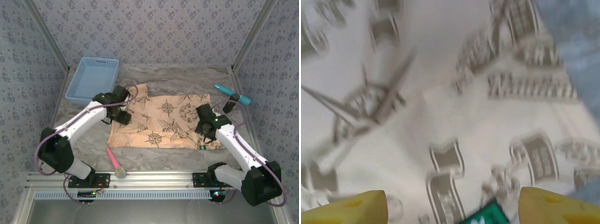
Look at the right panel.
In which direction and by how much should the end effector translate sideways to align with the small green tag seen at (482, 222)? Reply in plain English.
Centering the tool tip on the small green tag seen at (482, 222) calls for a sideways translation of 0.9 in to the right.

From the tips of the fingers, how far forward along the approach axis is the small green tag seen at (482, 222)? Reply in plain English.
The along-axis distance from the fingertips to the small green tag seen at (482, 222) works out to 2.3 in.

